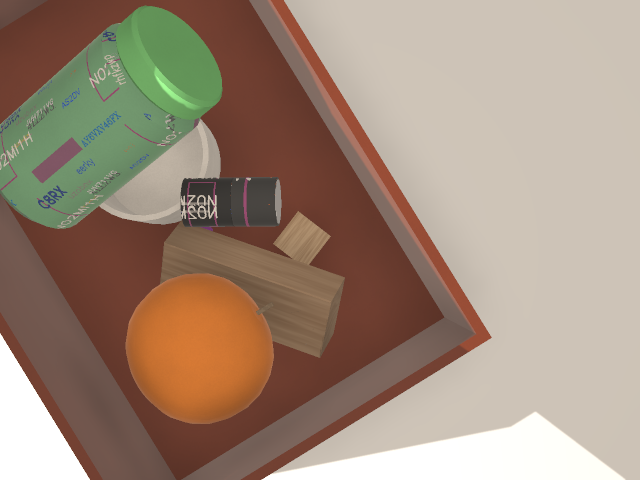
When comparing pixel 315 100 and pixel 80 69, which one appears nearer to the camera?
pixel 80 69

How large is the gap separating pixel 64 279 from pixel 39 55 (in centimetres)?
13.6

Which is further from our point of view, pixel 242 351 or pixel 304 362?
pixel 304 362

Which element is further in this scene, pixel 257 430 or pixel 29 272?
pixel 257 430

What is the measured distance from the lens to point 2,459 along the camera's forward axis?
81.7cm

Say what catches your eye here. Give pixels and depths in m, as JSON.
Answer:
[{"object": "battery", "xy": [231, 202], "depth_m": 0.698}, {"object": "block", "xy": [264, 282], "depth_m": 0.756}]

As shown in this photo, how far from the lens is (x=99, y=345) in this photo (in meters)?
0.81

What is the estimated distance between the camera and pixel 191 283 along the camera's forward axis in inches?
28.47

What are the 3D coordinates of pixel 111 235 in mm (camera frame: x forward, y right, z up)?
(815, -126, 3)

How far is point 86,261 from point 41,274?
3.4 cm

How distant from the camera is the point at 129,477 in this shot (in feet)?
2.30

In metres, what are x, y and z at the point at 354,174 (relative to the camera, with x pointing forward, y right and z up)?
(0.815, 0.021, 0.040)

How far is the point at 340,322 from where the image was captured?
814mm

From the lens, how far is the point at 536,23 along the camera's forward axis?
2.687 ft

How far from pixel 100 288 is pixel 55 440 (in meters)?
0.10

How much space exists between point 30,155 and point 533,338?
1.082 ft

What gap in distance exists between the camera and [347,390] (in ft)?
2.44

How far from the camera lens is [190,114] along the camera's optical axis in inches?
25.29
